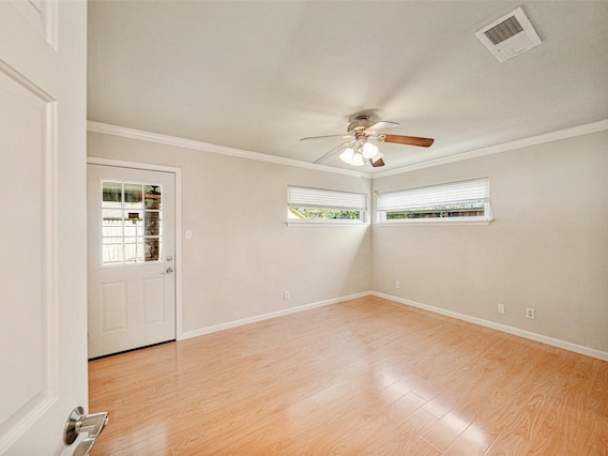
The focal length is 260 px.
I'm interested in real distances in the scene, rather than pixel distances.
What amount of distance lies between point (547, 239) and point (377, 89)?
2.69 meters

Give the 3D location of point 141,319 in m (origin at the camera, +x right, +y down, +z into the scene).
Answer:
(-1.80, 1.02, 2.95)

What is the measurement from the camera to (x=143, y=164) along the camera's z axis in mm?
2941

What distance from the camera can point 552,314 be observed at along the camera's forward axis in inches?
116

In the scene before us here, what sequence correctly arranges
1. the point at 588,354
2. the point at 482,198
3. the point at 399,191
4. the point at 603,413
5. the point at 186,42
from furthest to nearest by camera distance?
the point at 399,191 > the point at 482,198 > the point at 588,354 > the point at 603,413 > the point at 186,42

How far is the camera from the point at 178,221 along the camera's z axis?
3.12m

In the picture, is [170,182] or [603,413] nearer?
[603,413]

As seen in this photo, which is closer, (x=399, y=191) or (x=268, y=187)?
(x=268, y=187)

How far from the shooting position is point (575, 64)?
1.74 metres

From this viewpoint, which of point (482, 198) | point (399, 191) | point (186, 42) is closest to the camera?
point (186, 42)

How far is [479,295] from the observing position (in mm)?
3559

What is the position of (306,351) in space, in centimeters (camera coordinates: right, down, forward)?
(3, 134, 286)

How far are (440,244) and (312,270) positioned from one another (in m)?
2.02

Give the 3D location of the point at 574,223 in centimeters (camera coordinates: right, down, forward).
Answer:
(291, -5, 281)

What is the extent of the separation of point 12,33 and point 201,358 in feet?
9.53

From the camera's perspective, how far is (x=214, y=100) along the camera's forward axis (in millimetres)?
2249

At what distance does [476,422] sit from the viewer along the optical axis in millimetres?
1830

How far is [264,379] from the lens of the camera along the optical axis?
235cm

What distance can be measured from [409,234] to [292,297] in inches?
86.6

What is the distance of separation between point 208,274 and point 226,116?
1.91m

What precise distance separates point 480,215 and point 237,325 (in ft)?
12.0

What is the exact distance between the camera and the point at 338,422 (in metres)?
1.85
